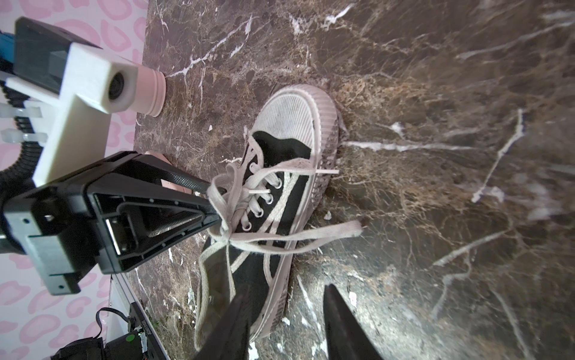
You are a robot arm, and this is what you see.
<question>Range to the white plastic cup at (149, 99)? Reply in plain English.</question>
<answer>That's 0.410 metres.</answer>
